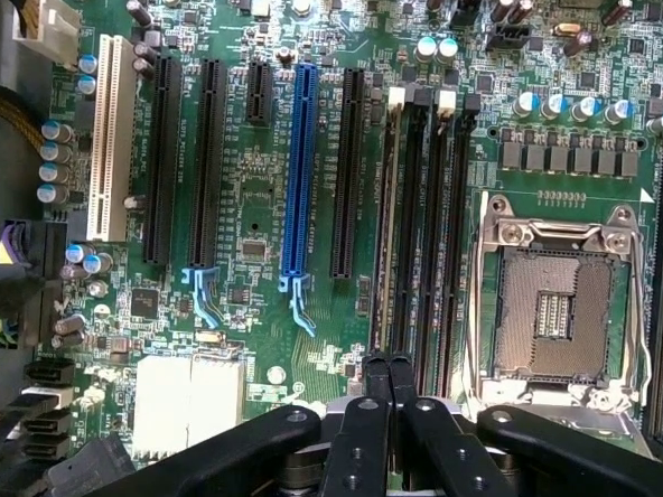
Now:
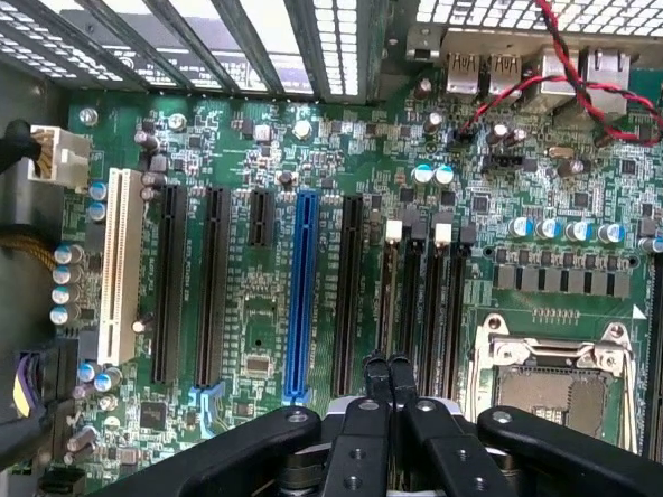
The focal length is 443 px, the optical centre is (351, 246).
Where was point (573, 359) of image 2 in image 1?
[580, 242]
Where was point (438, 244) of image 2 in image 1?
[442, 112]
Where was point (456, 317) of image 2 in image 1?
[460, 199]
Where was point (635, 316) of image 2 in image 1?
[643, 199]
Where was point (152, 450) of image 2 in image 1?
[144, 339]
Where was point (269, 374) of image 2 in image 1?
[266, 259]
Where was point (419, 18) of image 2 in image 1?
out of view
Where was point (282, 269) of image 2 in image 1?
[280, 149]
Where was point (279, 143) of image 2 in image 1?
[278, 20]
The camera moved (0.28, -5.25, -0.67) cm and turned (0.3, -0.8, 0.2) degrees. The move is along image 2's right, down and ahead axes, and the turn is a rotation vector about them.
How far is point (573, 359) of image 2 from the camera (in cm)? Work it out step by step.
In image 1: (580, 242)
Lens distortion: small
Without the rotation = (580, 242) rotated by (-0.3, 0.8, -0.2) degrees = (588, 243)
Shift in y = 243 − 359 = -116 px
Pixels from centre = 243 − 246 = -3 px
Depth = (focal length × move down − pixels from centre × move ahead) / shift = (443 × (-5.25) − (-3) × (-0.67)) / (-116) = (-2325.75 − 2.01) / (-116) = -2327.76 / (-116) = 20.1 cm
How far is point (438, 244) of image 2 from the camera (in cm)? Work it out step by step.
In image 1: (442, 112)
Lens distortion: small
Without the rotation = (442, 112) rotated by (-0.3, 0.8, -0.2) degrees = (448, 114)
Shift in y = 114 − 244 = -130 px
Pixels from centre = 114 − 246 = -132 px
Depth = (focal length × move down − pixels from centre × move ahead) / shift = (443 × (-5.25) − (-132) × (-0.67)) / (-130) = (-2325.75 − 88.44) / (-130) = -2414.19 / (-130) = 18.6 cm
